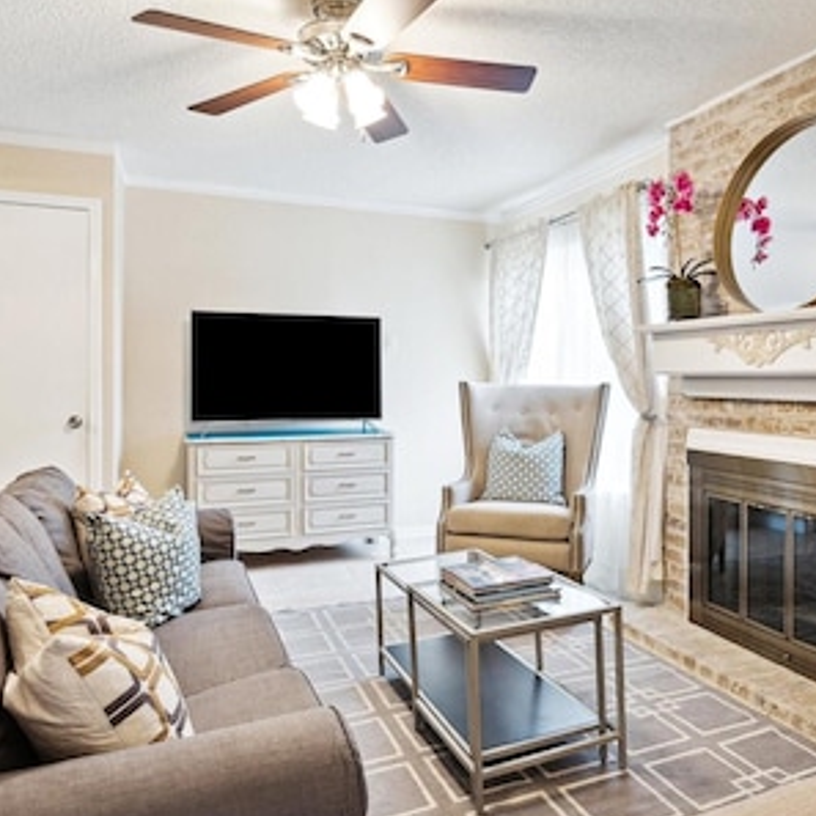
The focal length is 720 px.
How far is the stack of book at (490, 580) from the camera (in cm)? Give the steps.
Edges: (439, 579), (555, 579)
True size ≈ 37.2 cm
Apparent size = 555 - 439 = 116 px
Depth = focal length * true size / apparent size = 720 * 37.2 / 116 = 230.9 cm
